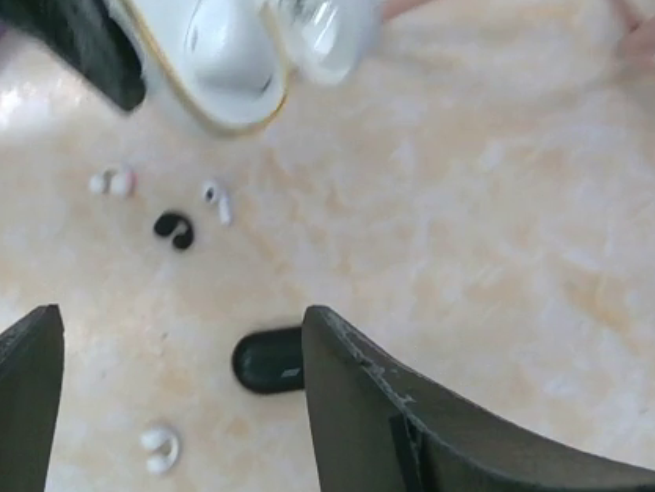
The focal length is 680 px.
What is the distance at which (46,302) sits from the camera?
0.41 meters

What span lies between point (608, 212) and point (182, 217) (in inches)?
11.00

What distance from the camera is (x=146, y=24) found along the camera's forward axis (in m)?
0.11

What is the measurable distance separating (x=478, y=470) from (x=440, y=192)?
0.41m

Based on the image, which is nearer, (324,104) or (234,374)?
(234,374)

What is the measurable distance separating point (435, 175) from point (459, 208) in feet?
0.09

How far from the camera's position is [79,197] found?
1.387 feet

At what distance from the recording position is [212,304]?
16.88 inches

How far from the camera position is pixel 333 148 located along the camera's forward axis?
0.46m

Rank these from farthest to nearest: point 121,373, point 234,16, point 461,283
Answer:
1. point 461,283
2. point 121,373
3. point 234,16

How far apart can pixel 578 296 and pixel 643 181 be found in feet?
0.30

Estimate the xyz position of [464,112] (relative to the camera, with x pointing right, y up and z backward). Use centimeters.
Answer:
(8.9, 9.0, -47.8)

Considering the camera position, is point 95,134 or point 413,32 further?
point 413,32

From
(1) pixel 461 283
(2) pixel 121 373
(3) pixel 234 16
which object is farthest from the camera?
(1) pixel 461 283

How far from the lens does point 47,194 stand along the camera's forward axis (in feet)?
1.38

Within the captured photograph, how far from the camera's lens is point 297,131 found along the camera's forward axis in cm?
45.6

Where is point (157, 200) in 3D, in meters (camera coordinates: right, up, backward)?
(-0.111, 0.030, -0.432)

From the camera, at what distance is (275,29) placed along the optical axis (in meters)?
0.12

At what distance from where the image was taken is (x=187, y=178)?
0.44 meters

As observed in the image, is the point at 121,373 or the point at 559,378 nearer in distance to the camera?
the point at 121,373

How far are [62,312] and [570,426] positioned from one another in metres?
0.33

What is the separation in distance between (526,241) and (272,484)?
0.23 metres

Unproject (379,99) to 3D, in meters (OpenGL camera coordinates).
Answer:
(0.033, 0.099, -0.469)
